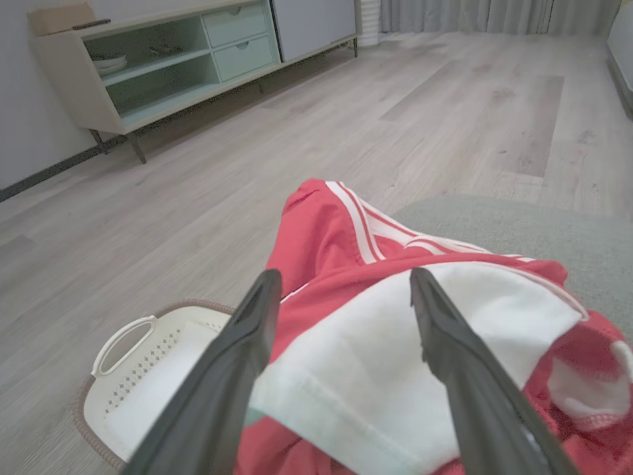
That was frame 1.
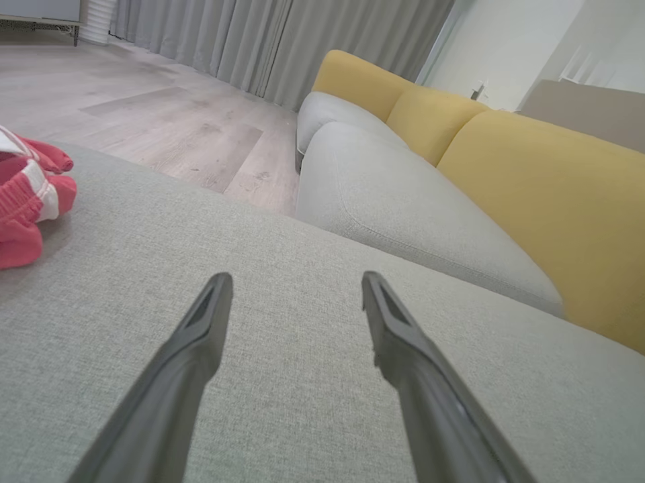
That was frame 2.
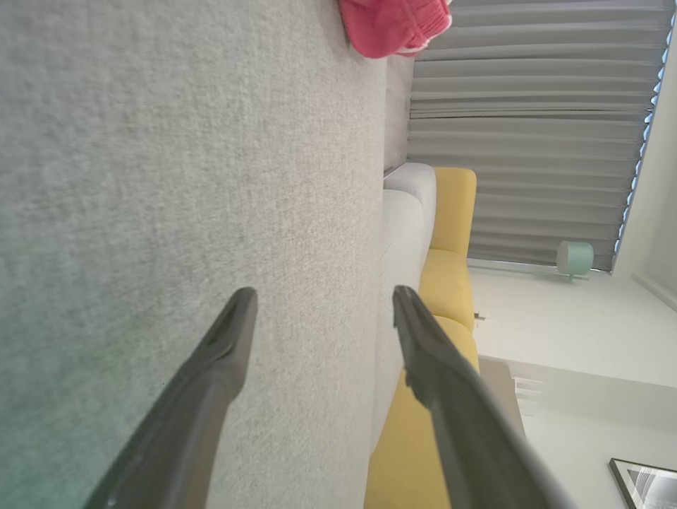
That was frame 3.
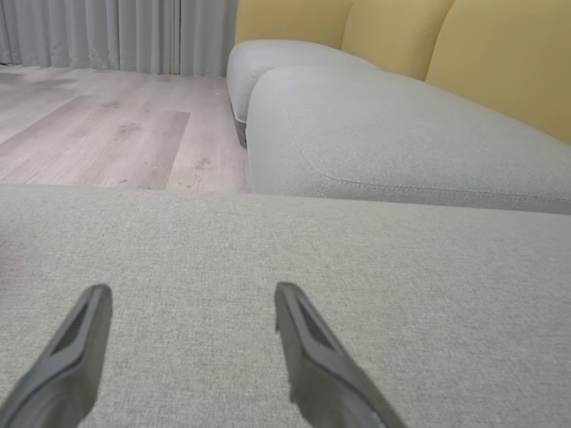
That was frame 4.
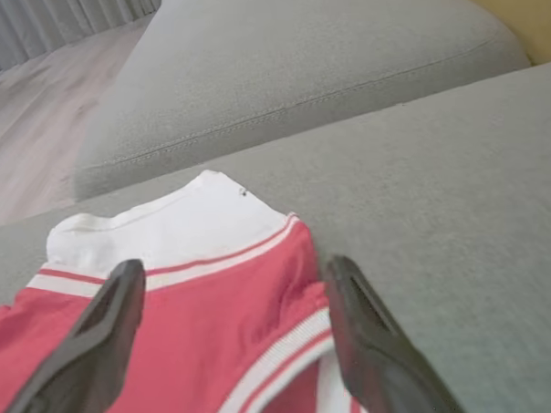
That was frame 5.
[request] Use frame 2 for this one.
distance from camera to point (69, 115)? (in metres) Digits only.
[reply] 1.234
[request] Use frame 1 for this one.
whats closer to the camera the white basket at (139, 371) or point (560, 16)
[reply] white basket at (139, 371)
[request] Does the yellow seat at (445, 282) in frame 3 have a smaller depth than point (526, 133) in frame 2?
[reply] No.
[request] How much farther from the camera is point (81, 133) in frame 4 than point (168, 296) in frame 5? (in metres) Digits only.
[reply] 1.513
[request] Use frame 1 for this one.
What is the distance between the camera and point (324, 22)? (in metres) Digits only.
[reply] 2.133
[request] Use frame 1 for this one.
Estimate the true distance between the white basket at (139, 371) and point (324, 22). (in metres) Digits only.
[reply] 2.286
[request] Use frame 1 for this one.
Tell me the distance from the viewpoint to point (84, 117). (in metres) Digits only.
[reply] 1.433
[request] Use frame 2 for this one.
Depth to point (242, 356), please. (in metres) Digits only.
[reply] 0.195
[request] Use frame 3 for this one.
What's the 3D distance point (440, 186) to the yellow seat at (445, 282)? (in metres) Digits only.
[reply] 1.006
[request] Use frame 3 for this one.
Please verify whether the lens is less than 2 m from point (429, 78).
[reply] No.
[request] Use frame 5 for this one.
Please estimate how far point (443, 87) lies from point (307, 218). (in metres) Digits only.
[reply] 0.313
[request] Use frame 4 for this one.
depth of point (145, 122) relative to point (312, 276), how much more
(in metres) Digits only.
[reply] 1.715
